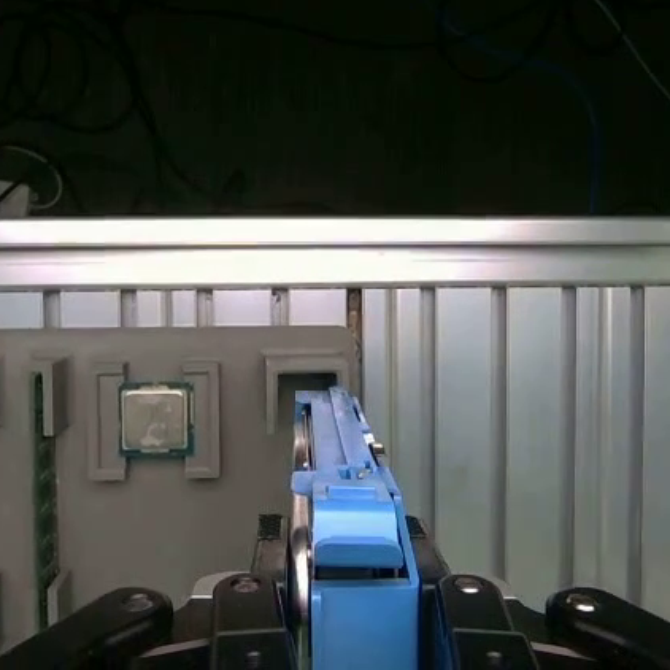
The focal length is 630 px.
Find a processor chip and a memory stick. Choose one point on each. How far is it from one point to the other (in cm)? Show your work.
Processor chip: at (154, 421), depth ~ 31.0 cm
Memory stick: at (45, 488), depth ~ 30.4 cm
Difference across the image ~ 6.1 cm
Depth difference = 31.0 - 30.4 = 0.6 cm
Distance = sqrt(difference across the image**2 + depth difference**2) = sqrt(6.1**2 + 0.6**2) = 6.1 cm
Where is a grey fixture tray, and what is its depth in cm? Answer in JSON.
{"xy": [229, 526], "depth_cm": 32.5}
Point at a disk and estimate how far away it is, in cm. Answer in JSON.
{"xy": [342, 465], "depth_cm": 15.3}
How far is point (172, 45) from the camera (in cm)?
112.6
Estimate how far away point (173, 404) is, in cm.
31.1
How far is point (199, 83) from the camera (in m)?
1.132
